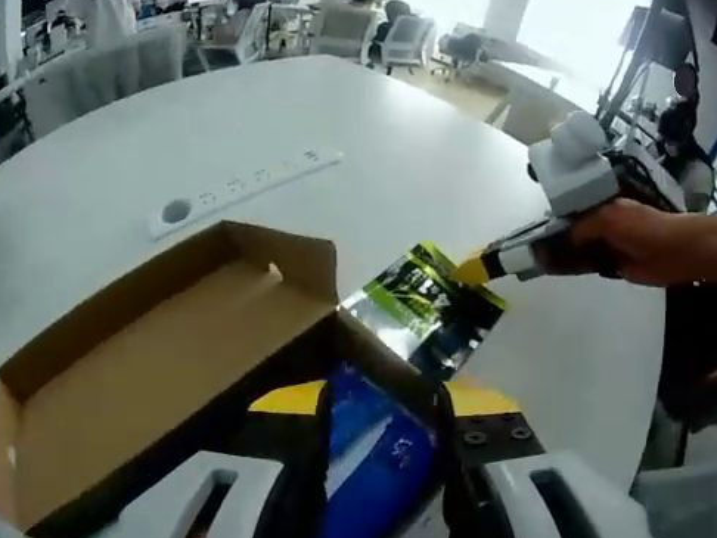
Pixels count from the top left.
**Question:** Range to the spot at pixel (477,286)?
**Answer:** roughly 30.9 centimetres

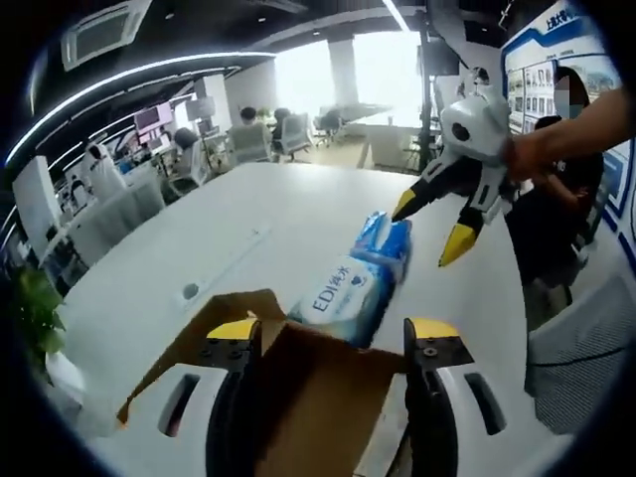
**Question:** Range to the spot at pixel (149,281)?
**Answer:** roughly 36.5 centimetres

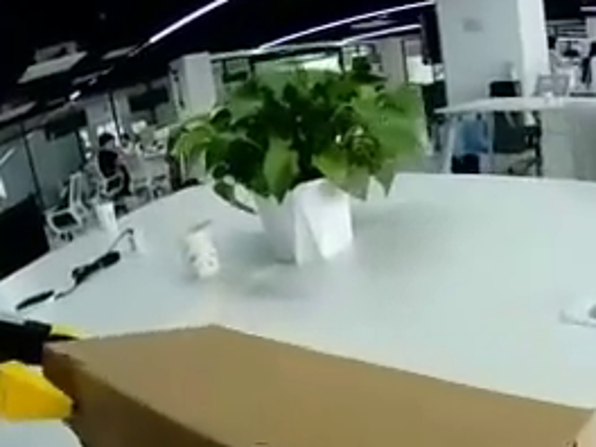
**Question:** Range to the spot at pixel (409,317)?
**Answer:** roughly 50.6 centimetres

